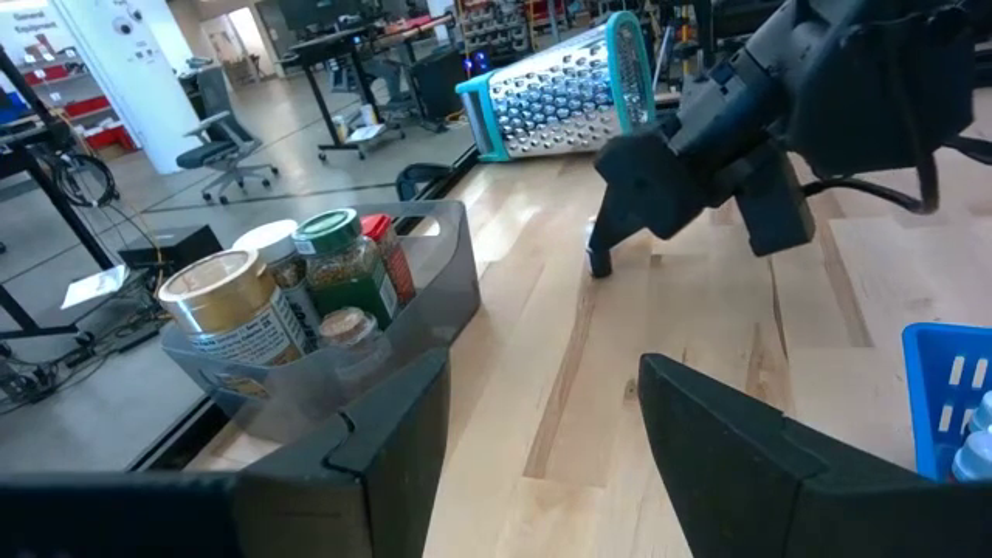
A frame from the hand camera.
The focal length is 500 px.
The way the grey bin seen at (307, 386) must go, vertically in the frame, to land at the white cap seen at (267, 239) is up.
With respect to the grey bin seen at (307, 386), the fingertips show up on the right side of the frame.
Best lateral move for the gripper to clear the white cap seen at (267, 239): right.
